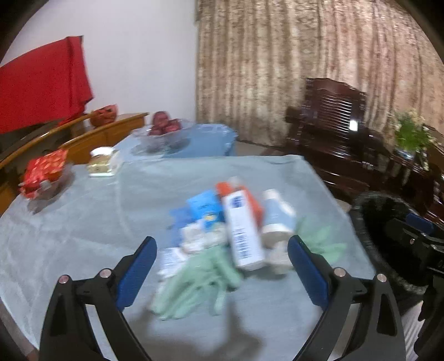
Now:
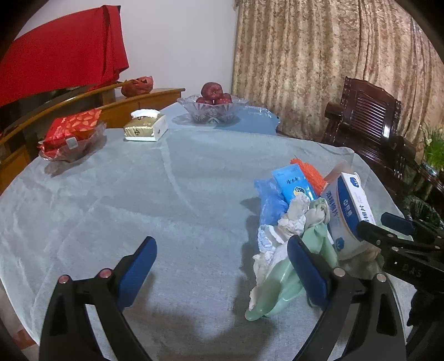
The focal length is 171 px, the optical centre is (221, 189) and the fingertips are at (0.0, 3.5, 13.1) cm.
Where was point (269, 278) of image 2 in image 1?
[162, 287]
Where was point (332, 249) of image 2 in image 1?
[226, 267]
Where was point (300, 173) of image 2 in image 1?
[214, 197]
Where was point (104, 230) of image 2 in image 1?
[73, 256]
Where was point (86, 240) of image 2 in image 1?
[61, 265]
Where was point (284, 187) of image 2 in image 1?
[196, 213]
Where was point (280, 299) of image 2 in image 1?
[182, 305]
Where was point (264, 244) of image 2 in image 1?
[166, 263]
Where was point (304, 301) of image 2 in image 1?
[208, 308]
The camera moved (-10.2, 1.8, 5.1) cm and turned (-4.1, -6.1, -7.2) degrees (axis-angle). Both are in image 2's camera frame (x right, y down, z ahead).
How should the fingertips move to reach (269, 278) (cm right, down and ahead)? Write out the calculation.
Match in image 1: (162, 287)
Lens distortion: too large to triangulate
Estimated depth ≈ 12.3 cm
Right of the camera ≈ 3.9 cm
Down from the camera ≈ 7.3 cm
Offset = (right, down, depth) - fingertips = (3.9, 7.3, 12.3) - (0.0, 3.5, 13.1) = (3.9, 3.8, -0.8) cm
If I closed now, would that point be between the fingertips? no
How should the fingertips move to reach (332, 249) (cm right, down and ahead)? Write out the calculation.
Match in image 1: (226, 267)
Lens distortion: too large to triangulate
Estimated depth ≈ 14.3 cm
Right of the camera ≈ 11.6 cm
Down from the camera ≈ 6.3 cm
Offset = (right, down, depth) - fingertips = (11.6, 6.3, 14.3) - (0.0, 3.5, 13.1) = (11.6, 2.8, 1.2) cm
If I closed now, would that point be between the fingertips? no
